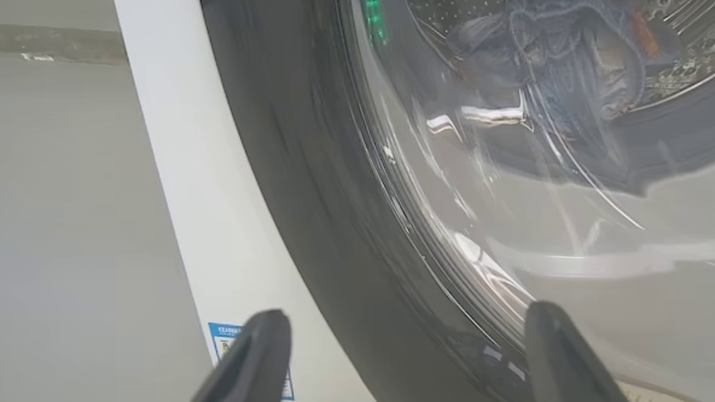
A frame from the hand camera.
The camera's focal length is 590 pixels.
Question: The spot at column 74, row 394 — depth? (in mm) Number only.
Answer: 624

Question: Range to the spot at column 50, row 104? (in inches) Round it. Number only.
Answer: 44

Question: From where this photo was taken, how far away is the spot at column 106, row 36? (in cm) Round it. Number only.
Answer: 115

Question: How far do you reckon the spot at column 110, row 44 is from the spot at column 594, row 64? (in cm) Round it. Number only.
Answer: 99

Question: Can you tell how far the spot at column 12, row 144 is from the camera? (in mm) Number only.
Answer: 1004

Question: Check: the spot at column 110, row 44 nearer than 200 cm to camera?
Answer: yes

